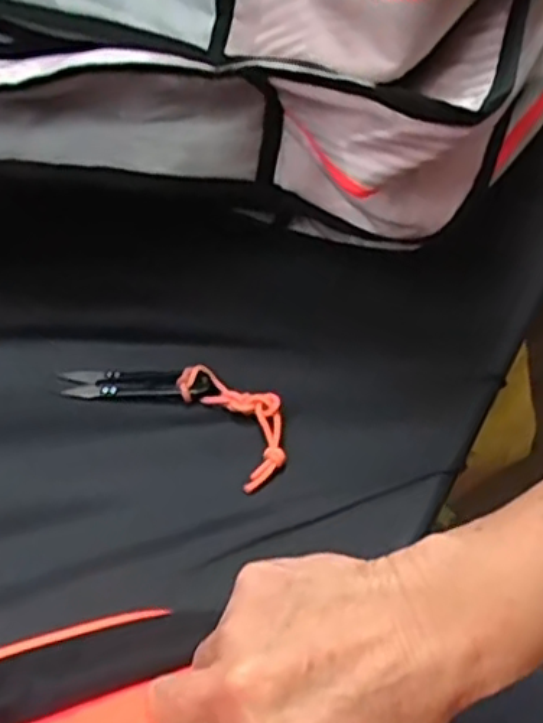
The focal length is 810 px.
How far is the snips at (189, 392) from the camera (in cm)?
50.0
